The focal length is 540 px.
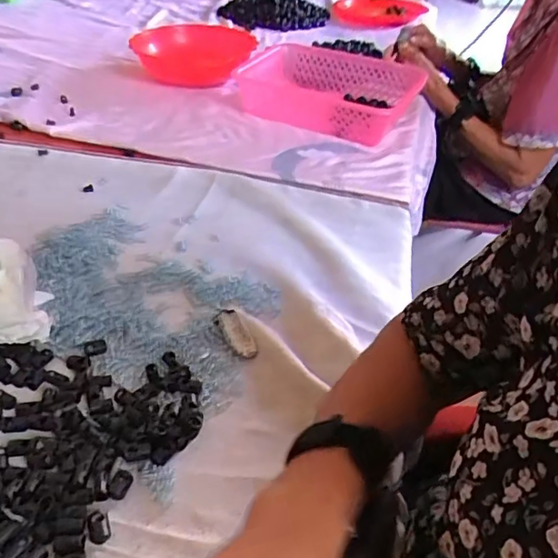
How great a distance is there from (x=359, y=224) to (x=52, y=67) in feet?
2.426

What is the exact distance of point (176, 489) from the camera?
16.02 inches

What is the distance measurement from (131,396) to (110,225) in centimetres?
28.2

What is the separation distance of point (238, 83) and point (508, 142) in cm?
51.4

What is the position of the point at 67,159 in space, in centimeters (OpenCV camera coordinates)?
(-31.5, -17.8, 81.1)

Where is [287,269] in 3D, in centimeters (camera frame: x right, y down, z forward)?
(1.0, -1.1, 62.6)

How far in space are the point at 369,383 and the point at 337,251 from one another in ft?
1.029

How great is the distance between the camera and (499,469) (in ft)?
0.852

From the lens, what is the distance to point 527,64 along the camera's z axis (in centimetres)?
99.1

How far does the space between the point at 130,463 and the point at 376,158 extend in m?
0.640

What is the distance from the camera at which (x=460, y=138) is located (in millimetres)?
1183

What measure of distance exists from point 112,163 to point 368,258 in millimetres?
417

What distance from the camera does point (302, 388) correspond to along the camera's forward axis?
0.486 metres

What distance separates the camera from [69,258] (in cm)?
60.2

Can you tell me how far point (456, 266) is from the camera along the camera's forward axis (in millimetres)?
1441

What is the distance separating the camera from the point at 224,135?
0.902 m

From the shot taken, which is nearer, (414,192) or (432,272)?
(414,192)

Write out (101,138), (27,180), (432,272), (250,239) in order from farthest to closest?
(432,272) → (101,138) → (27,180) → (250,239)

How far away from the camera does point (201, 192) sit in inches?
29.58

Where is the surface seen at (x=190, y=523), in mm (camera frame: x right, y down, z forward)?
(-63, 175, 389)

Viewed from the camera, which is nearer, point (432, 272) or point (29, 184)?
point (29, 184)

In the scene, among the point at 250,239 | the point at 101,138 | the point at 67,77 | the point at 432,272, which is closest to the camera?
the point at 250,239

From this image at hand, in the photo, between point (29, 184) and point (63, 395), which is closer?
point (63, 395)
